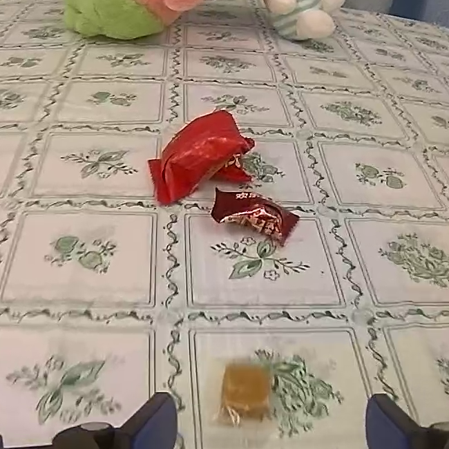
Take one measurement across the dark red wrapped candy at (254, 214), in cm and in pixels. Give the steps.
True size: about 5.0 cm
Endpoints: (214, 200), (294, 229)
Apparent size = sqrt((294 - 214)^2 + (229 - 200)^2) = 85 px
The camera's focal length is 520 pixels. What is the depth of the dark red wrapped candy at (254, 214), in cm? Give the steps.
Distance = focal length * true size / apparent size = 520 * 5.0 / 85 = 30.6 cm
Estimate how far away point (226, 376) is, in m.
0.225
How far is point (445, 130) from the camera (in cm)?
44.0
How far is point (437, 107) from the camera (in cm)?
47.5
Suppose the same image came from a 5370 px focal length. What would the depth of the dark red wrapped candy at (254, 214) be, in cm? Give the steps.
Distance = focal length * true size / apparent size = 5370 * 5.0 / 85 = 315.9 cm
